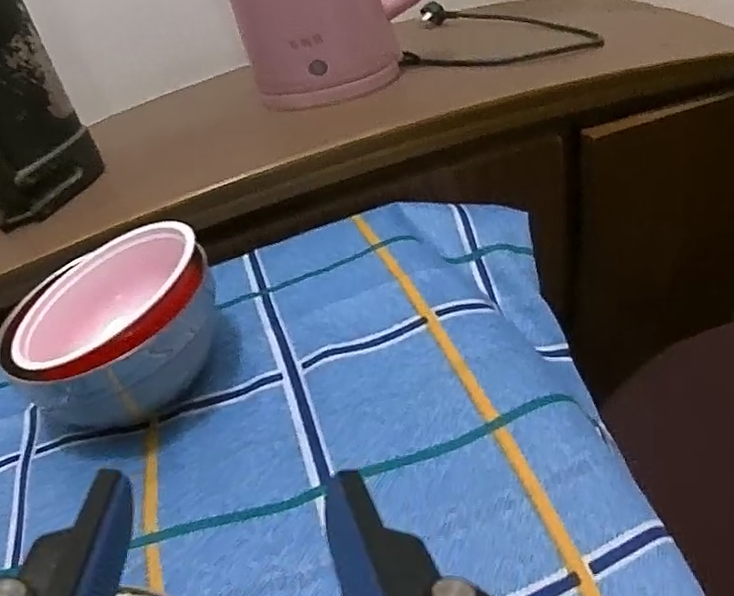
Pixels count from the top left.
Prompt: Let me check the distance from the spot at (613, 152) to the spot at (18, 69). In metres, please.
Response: 0.520 m

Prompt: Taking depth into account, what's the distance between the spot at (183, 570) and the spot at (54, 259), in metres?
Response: 0.273 m

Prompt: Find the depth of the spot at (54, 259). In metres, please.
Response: 0.376 m

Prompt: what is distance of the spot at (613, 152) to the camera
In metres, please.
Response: 0.471 m

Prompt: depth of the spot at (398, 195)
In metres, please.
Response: 0.443 m

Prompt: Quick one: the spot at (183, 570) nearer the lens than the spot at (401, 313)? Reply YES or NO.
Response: YES

